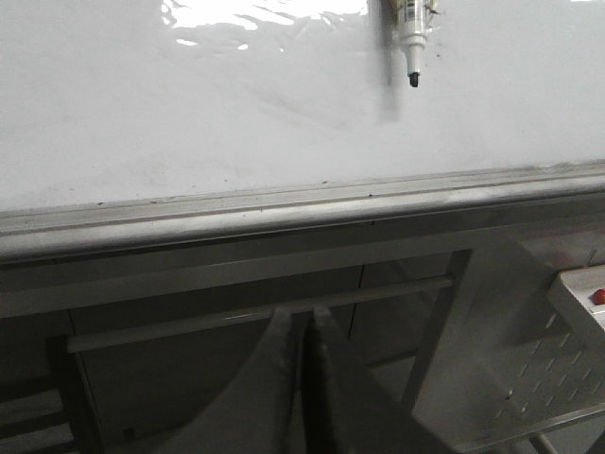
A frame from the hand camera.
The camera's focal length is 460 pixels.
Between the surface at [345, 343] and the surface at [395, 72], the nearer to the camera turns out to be the surface at [345, 343].
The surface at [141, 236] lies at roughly 21.0 cm from the camera.
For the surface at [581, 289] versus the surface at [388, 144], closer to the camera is the surface at [388, 144].
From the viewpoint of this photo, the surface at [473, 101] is 26.7 cm away.
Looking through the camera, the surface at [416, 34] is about 25.8 cm away.
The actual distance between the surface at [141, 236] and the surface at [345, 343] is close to 14.2 cm.
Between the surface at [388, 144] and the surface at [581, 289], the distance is 28.7 cm.
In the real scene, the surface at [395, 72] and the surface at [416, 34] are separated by 2.5 cm, point to point.
